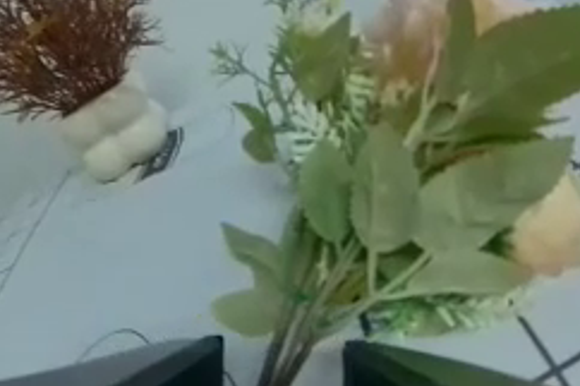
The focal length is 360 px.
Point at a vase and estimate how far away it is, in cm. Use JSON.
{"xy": [116, 133], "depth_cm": 32.4}
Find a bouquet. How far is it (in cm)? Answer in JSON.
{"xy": [439, 197], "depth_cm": 10.2}
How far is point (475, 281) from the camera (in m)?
0.10
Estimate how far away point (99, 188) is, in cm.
35.2
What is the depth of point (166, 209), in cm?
26.1
